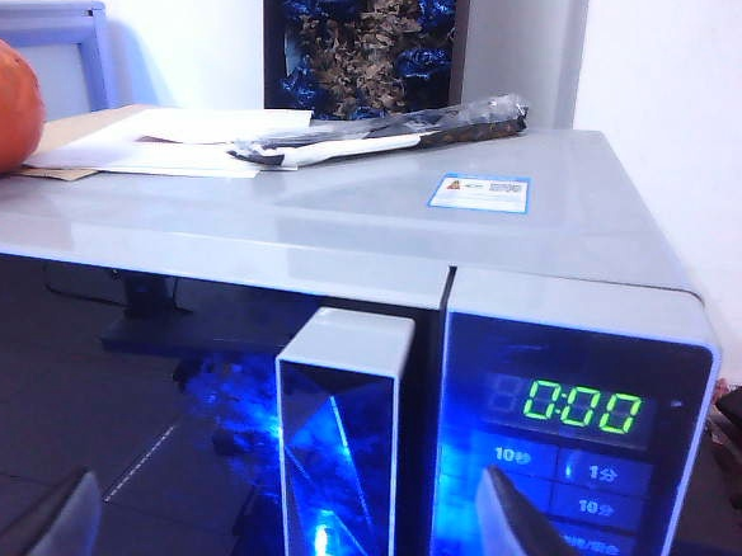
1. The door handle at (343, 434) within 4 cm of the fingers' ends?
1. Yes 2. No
2
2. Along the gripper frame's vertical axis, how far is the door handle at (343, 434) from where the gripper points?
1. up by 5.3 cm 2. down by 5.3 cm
2
